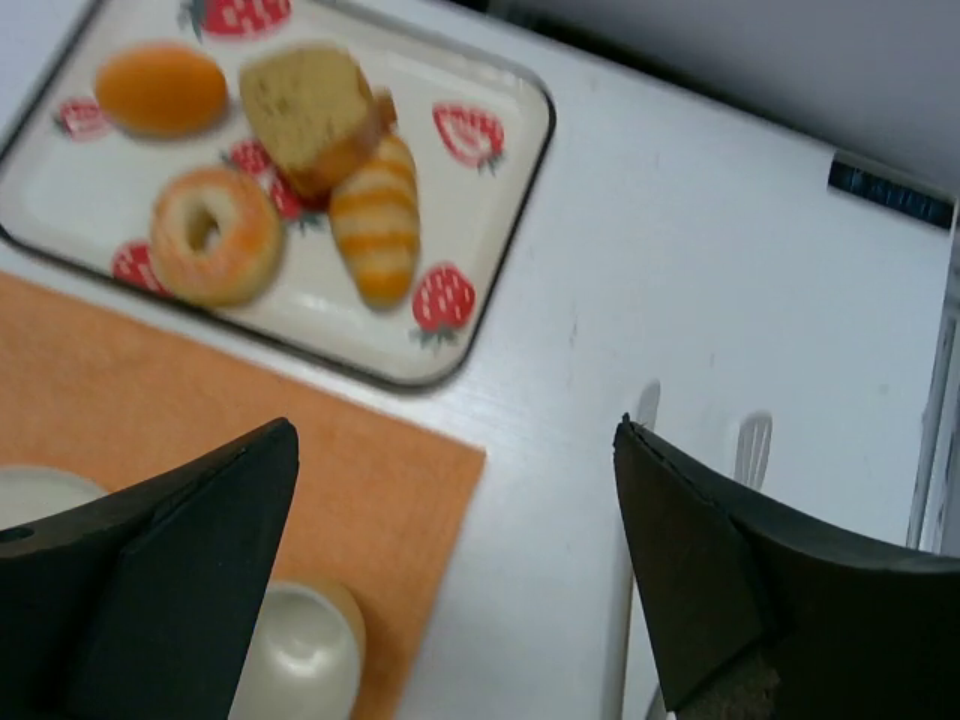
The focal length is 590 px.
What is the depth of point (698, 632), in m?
0.095
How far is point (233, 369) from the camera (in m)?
0.385
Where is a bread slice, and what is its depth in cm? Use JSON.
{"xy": [315, 113], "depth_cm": 39.6}
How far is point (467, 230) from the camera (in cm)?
43.2
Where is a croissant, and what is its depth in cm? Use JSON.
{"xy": [375, 213], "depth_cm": 39.2}
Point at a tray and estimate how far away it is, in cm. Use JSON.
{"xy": [81, 183], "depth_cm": 41.0}
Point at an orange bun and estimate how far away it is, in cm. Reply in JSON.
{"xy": [158, 89], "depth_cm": 38.6}
